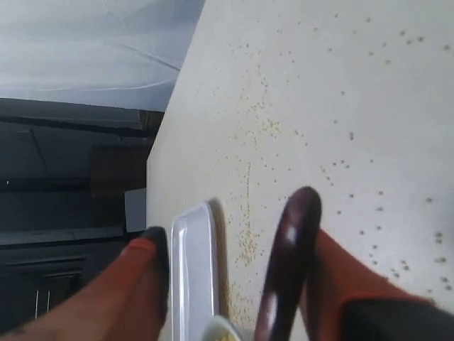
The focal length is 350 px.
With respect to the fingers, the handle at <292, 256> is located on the right.
